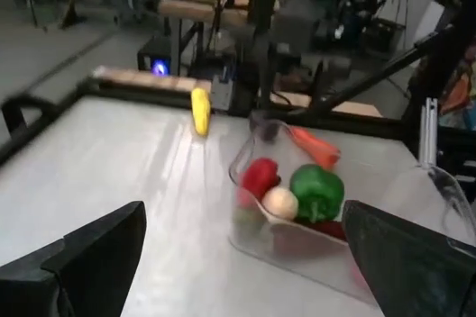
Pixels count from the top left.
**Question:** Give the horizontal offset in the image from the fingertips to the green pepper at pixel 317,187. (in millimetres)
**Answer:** right: 113 mm

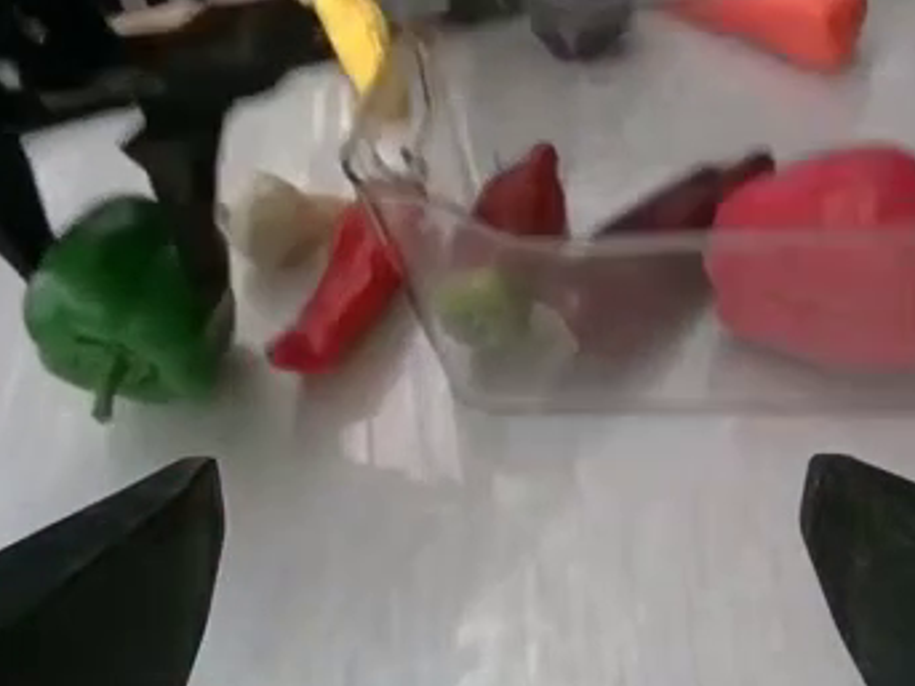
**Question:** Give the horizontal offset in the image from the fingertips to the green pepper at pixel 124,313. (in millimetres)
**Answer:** left: 122 mm

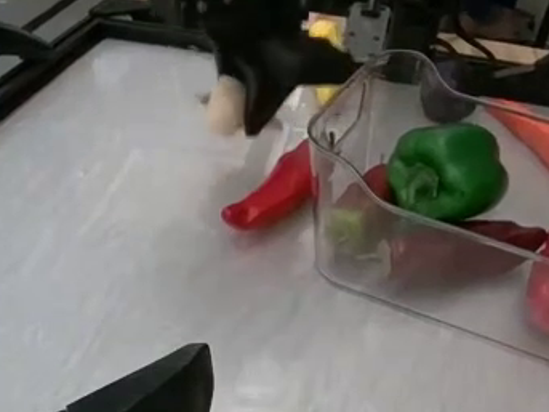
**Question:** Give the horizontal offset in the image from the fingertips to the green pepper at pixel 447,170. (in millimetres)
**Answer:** right: 59 mm

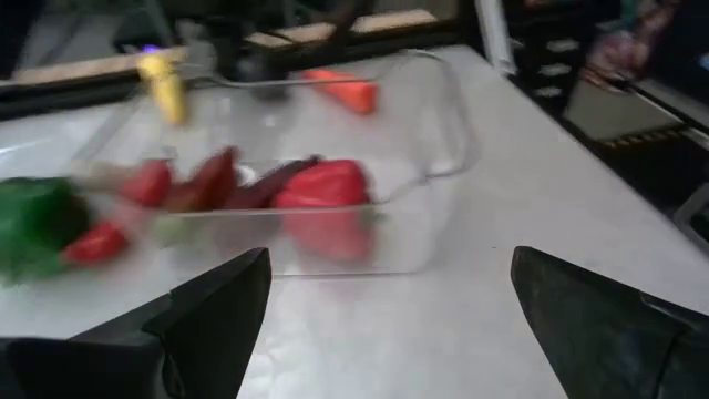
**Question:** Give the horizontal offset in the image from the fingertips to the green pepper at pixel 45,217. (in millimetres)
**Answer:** left: 255 mm

